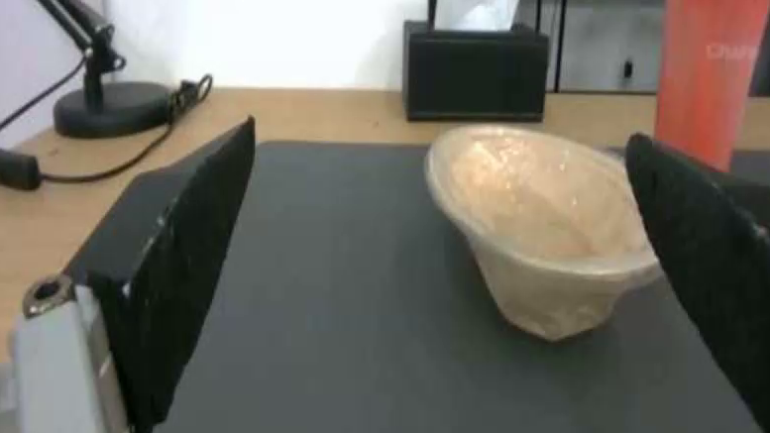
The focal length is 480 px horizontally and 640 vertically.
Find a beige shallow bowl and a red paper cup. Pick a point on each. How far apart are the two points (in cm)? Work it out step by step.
Beige shallow bowl: pixel (547, 229), depth ~ 37.9 cm
Red paper cup: pixel (716, 51), depth ~ 37.7 cm
Offset in the image plane ~ 17.1 cm
Depth offset = 37.9 - 37.7 = 0.2 cm
Total distance = sqrt(offset in the image plane**2 + depth offset**2) = sqrt(17.1**2 + 0.2**2) = 17.1 cm
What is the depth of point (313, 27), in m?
0.792
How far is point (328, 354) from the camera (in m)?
0.299
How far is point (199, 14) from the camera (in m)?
0.785
